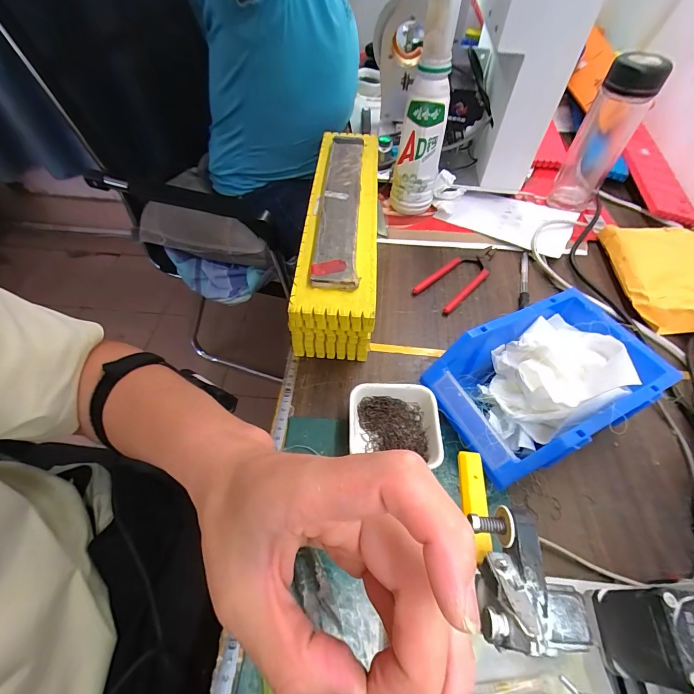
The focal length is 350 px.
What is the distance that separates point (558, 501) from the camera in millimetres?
314

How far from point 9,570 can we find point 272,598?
0.742 ft

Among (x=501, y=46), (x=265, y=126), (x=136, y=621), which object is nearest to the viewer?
(x=136, y=621)

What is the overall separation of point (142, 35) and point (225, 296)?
466 millimetres

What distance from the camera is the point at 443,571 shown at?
0.100 m

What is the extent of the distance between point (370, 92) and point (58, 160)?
1.038 metres

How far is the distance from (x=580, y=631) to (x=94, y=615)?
0.358 meters

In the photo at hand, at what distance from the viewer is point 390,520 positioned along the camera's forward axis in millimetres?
132

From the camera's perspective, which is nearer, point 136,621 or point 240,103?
point 136,621

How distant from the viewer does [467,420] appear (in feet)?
1.019

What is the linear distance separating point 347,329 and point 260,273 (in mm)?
469

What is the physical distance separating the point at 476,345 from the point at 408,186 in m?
0.298

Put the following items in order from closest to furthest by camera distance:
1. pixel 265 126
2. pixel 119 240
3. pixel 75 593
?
pixel 75 593, pixel 265 126, pixel 119 240

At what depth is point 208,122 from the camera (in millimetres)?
702

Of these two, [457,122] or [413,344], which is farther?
[457,122]

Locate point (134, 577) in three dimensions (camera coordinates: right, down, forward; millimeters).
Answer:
(-199, 216, 330)

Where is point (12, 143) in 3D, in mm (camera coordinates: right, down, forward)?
(-1081, -657, 1136)

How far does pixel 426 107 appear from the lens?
44.0 cm

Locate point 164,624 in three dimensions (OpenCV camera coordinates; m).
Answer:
(-0.169, 0.257, 0.326)

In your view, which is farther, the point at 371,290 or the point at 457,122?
the point at 457,122

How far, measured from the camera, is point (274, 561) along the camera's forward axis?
13.8 centimetres

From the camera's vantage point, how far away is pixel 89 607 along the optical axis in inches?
11.50

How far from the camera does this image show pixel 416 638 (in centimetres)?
11.6
